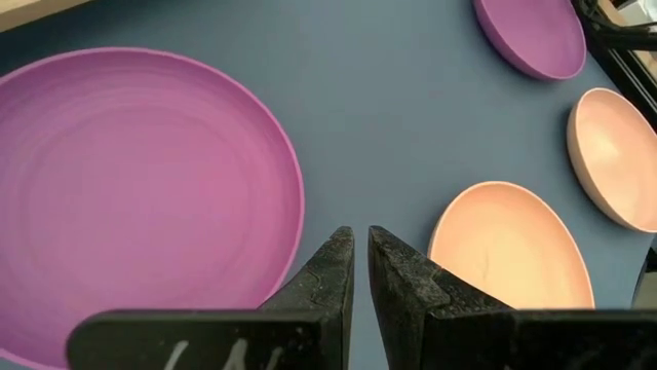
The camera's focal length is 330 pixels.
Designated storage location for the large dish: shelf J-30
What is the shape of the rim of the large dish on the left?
Round

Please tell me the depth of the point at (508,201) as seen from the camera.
32.5 cm

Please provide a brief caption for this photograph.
Colourful dishes beneath a robotic gripper

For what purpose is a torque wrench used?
A torque wrench is used to tighten fasteners to a specified torque.

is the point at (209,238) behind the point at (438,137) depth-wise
no

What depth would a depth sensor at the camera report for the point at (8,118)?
18.4 cm

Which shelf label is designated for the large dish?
J-30

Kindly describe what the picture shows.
Dark gripper jaws are positioned above a blue-grey surface holding a large purple plate and several smaller purple and peach dishes.

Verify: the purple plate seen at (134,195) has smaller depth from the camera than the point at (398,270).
no

